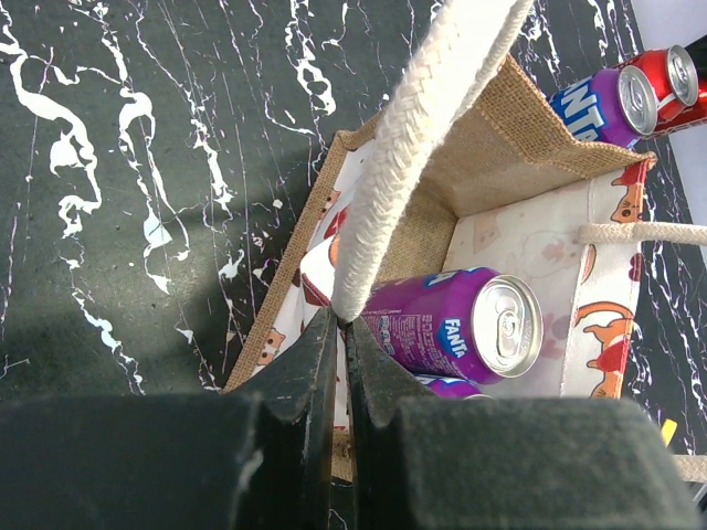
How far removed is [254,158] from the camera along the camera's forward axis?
0.287 m

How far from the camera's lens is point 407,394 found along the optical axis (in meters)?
0.081

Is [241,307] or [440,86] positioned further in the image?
[241,307]

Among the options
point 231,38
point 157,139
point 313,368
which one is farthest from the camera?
point 231,38

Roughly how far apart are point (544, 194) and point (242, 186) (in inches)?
7.88

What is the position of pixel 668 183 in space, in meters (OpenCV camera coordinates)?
(0.438, -0.114, 0.579)

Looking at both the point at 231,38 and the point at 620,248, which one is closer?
the point at 620,248

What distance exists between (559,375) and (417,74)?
21.1 cm

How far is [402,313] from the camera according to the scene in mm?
258

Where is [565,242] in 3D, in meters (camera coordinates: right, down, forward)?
(0.133, -0.016, 0.261)

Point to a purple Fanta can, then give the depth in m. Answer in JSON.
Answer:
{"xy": [454, 327], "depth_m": 0.220}

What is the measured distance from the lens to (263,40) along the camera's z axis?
0.984 feet

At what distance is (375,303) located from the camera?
0.954ft

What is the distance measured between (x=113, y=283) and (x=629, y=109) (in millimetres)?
370

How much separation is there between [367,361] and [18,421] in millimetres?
74

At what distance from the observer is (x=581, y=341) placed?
229 mm

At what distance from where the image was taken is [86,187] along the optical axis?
236 mm

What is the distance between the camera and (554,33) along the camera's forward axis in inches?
18.94
